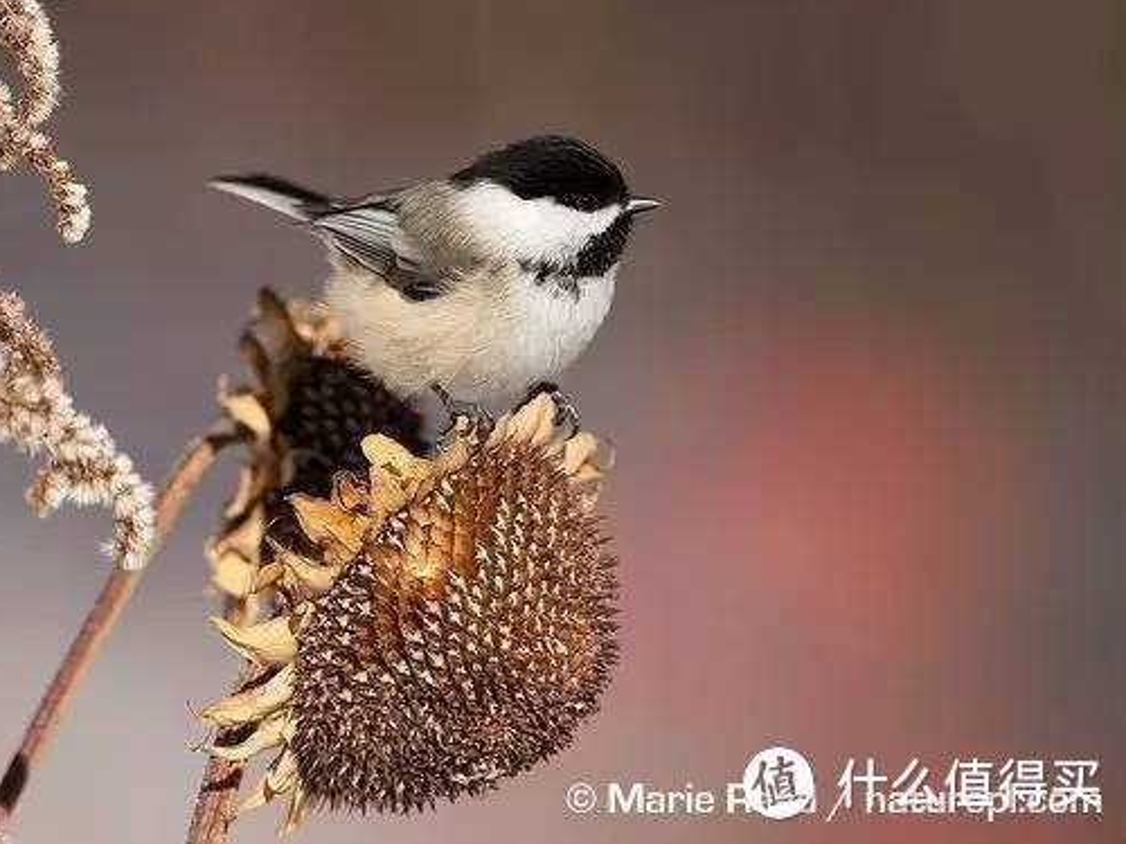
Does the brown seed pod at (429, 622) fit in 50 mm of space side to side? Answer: no
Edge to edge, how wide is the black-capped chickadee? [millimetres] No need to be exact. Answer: Roughly 58 mm.
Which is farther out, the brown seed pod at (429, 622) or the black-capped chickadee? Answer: I'd go with the black-capped chickadee.
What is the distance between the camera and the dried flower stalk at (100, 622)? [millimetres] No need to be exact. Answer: Depth: 527 mm.
